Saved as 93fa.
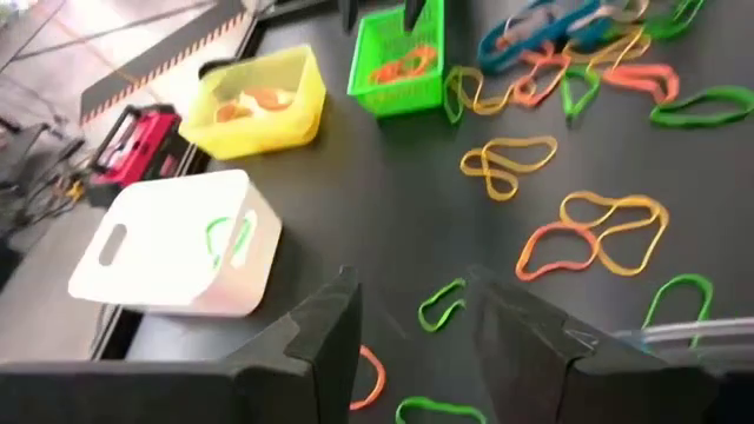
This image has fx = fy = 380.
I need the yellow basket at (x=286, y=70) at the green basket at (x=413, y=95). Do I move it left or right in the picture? Right.
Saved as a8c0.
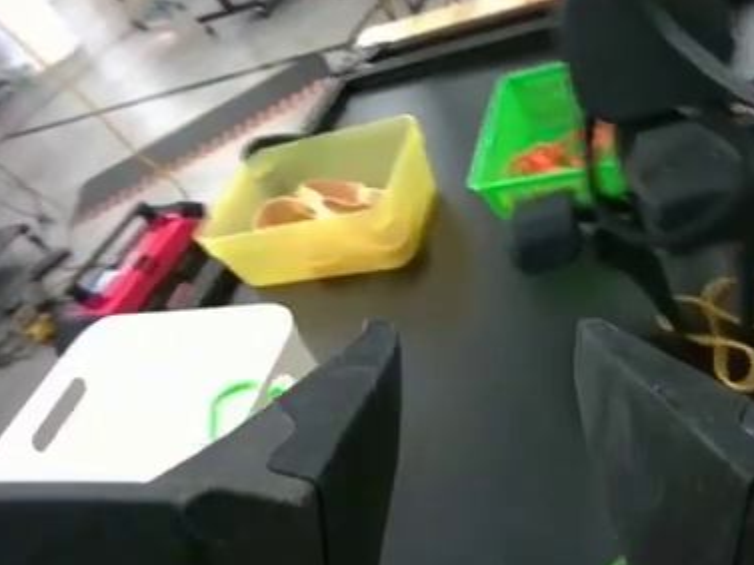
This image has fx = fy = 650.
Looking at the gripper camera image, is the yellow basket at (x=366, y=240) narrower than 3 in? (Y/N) N.
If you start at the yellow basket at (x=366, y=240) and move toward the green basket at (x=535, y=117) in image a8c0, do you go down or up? Up.
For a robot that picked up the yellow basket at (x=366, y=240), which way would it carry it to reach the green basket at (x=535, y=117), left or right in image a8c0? Right.
